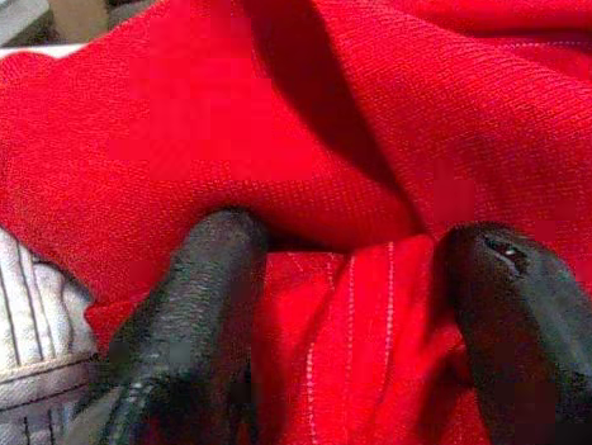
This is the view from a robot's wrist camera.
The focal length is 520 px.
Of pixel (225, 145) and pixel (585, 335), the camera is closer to pixel (585, 335).
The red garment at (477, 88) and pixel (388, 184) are 0.025m apart.
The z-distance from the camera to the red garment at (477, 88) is 0.084m.
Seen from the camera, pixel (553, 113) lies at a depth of 0.082m.
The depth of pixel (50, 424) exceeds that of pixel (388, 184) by 0.021m.
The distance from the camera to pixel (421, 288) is 0.100m.
